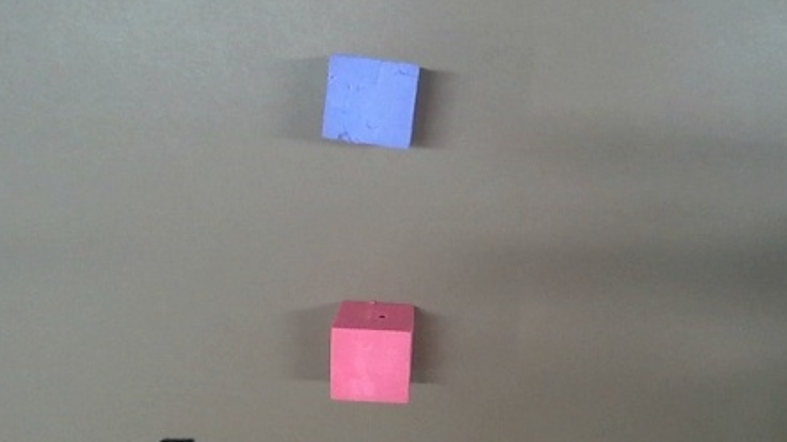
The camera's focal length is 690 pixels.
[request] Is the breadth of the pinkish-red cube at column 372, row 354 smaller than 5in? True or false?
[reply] True
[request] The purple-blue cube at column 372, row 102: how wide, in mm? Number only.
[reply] 62
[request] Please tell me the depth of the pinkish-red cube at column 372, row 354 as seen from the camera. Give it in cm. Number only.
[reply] 51.9
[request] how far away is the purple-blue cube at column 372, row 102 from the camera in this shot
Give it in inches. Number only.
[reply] 18.8
